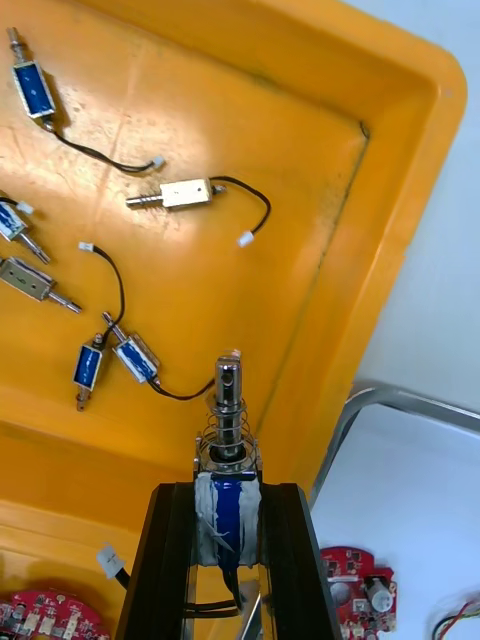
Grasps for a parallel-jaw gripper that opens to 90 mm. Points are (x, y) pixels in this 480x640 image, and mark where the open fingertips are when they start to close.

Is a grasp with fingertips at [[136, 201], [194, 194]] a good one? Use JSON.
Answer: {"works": false, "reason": "too_narrow"}

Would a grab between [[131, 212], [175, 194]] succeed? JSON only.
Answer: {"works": false, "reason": "finger_hits_object"}

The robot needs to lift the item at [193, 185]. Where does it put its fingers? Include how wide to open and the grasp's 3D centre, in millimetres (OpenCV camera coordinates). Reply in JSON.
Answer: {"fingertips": [[164, 168], [172, 225]], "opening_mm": 36, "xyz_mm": [-39, -71, 249]}

